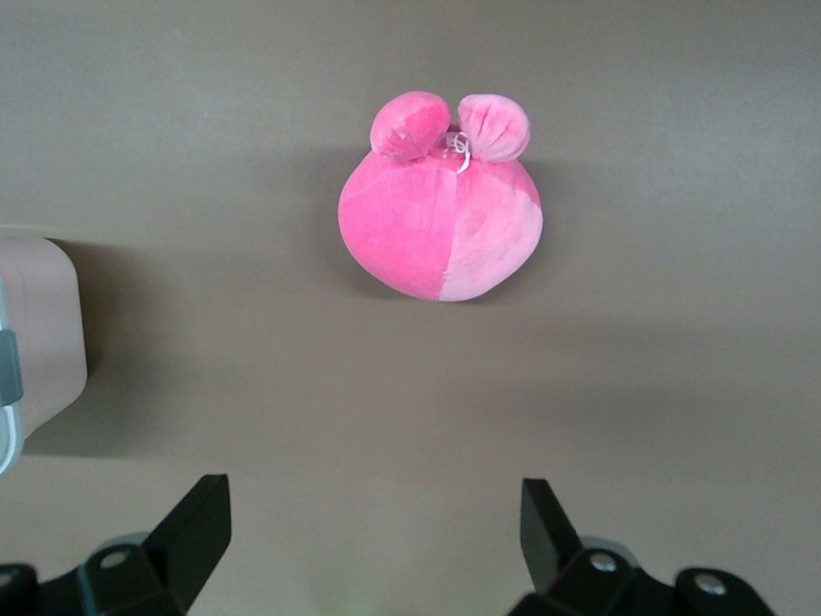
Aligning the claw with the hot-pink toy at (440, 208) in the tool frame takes 3.4 centimeters to the right and 11.2 centimeters up.
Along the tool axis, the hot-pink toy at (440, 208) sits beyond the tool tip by 23.8 centimeters.
